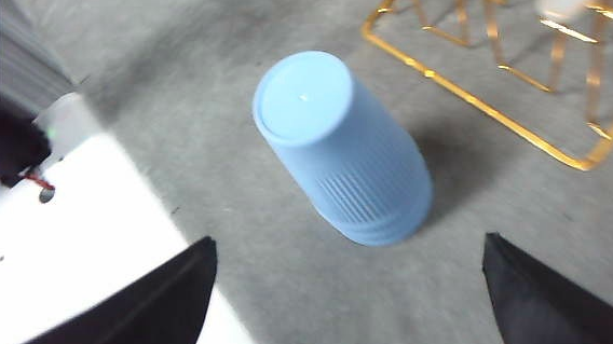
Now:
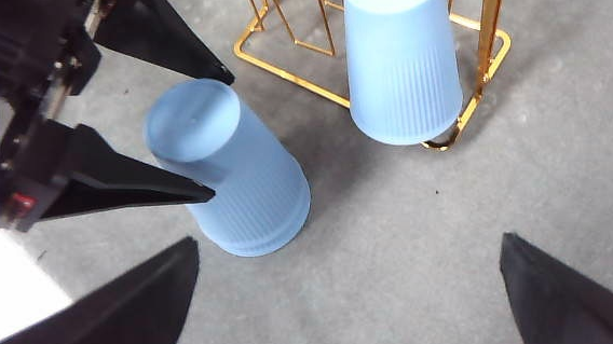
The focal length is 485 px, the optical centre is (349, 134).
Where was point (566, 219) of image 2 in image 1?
out of view
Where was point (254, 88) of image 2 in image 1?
[378, 73]
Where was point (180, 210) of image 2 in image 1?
[297, 189]
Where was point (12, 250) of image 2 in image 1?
[150, 200]
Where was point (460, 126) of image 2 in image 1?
[605, 145]
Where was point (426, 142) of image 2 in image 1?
[562, 158]
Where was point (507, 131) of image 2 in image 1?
out of view
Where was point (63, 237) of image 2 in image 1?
[192, 200]
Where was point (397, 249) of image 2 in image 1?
hidden
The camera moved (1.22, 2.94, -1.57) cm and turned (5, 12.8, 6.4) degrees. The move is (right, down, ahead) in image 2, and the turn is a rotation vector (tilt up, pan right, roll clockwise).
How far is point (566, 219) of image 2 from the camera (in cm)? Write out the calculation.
In image 1: out of view, so can't triangulate
Estimated depth ≈ 33.8 cm
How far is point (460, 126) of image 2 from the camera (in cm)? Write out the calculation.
In image 1: (605, 145)
Lens distortion: small
Corrected for the turn = (605, 145) rotated by (-5, -12.8, -6.4) degrees = (482, 164)
Disparity in y = 164 - 126 = 38 px
Pixels from centre = 164 - 134 = 30 px
Depth = (focal length × move down - pixels from centre × move ahead) / disparity = (485 × 2.94 - 30 × (-1.57)) / 38 = (1425.9 - (-47.1)) / 38 = 1473 / 38 = 38.8 cm
